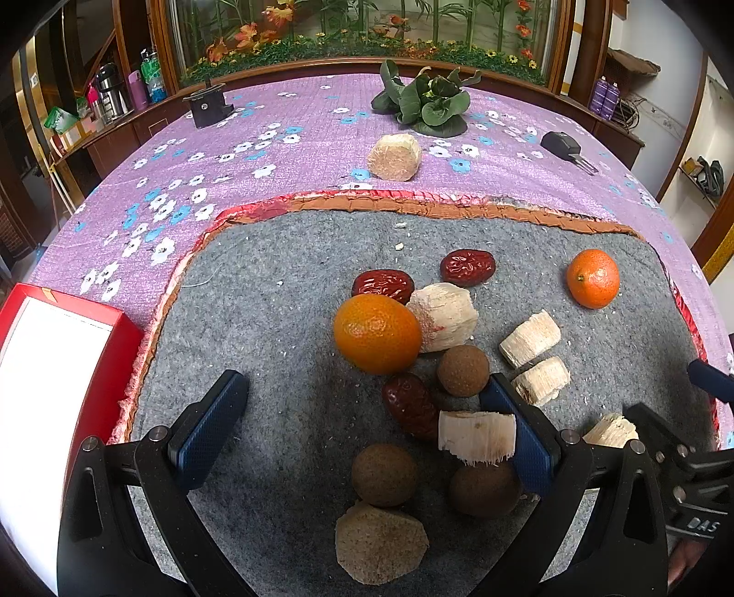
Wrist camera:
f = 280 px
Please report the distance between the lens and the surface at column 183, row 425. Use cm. I'd estimate 6.9 centimetres.
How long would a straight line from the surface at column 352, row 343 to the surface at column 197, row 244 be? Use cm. Somewhere around 12.7 centimetres.
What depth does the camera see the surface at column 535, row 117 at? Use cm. Looks like 35.7 centimetres.
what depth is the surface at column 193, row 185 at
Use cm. It's 21.9 centimetres away.
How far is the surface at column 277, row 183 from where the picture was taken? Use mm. It's roughly 206 millimetres from the lens.
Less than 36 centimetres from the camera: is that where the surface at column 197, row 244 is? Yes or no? Yes.
